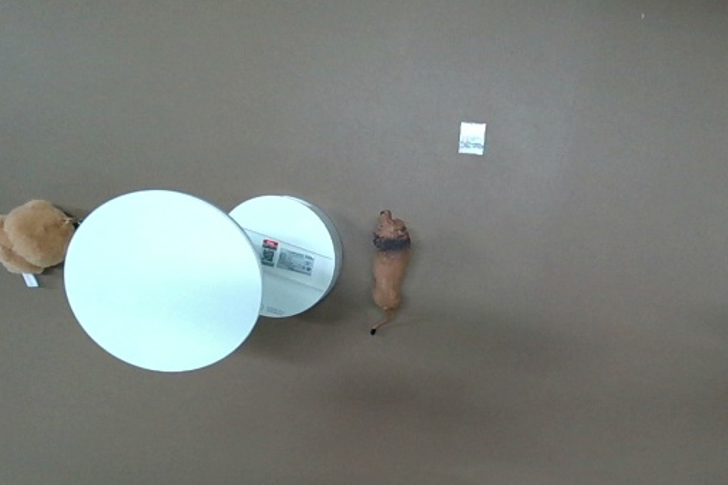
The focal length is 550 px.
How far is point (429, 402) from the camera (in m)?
0.584
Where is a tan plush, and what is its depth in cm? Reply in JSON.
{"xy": [30, 238], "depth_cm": 51.1}
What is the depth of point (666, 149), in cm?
53.6
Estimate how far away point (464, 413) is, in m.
0.586
